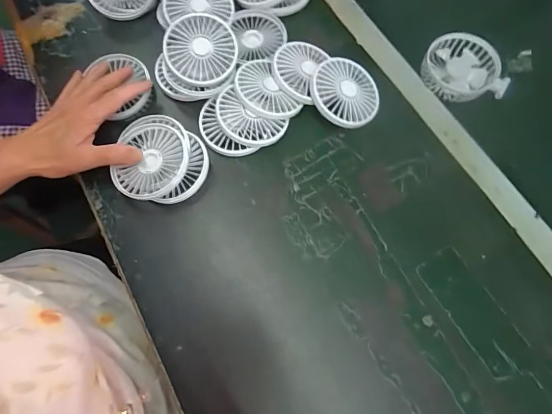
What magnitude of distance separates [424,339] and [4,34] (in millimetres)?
870

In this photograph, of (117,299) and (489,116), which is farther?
(489,116)

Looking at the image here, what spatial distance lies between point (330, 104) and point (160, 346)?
0.322m

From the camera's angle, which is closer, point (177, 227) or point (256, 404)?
point (256, 404)

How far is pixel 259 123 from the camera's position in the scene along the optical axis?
41.3cm

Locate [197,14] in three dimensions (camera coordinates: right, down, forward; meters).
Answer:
(-0.096, -0.233, 0.413)

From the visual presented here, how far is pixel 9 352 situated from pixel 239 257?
0.743 ft

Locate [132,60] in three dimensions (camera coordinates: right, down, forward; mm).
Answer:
(-186, -189, 434)

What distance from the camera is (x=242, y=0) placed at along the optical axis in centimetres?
46.6

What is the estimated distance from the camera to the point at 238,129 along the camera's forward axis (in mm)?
413

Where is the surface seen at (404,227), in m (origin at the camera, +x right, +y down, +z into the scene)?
(0.141, 0.023, 0.406)

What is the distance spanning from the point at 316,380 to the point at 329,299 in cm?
8.0

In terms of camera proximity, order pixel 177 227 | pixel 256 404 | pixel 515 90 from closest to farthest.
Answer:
1. pixel 256 404
2. pixel 177 227
3. pixel 515 90

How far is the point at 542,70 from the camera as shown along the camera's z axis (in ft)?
2.650

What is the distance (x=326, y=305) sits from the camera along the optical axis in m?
0.370

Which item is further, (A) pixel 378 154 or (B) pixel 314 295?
(A) pixel 378 154

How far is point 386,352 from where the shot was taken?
0.365 m

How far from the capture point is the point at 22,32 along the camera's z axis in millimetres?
445

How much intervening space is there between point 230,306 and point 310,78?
0.910ft

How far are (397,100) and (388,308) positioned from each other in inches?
10.05

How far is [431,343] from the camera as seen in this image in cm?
36.8

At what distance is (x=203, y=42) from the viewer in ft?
1.358

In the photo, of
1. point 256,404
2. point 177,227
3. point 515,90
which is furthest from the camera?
point 515,90
